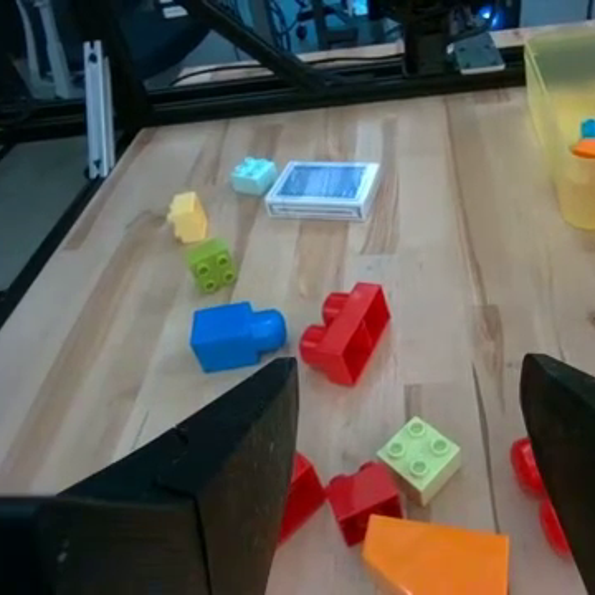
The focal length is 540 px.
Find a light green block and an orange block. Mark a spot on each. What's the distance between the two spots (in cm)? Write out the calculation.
Light green block: at (418, 453), depth ~ 27.9 cm
Orange block: at (427, 559), depth ~ 22.9 cm
Offset in the image plane ~ 3.1 cm
Depth offset = 27.9 - 22.9 = 5.0 cm
Straight-line distance = sqrt(offset in the image plane**2 + depth offset**2) = sqrt(3.1**2 + 5.0**2) = 5.9 cm
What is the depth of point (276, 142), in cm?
59.3
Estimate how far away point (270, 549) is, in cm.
8.6
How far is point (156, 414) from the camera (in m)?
0.34
